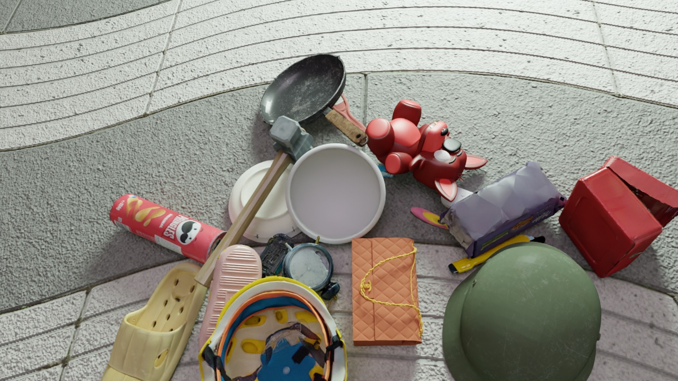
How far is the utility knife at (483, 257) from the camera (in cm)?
81.9
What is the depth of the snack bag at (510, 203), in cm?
82.1
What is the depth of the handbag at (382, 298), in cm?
79.8
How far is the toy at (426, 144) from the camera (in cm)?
88.5
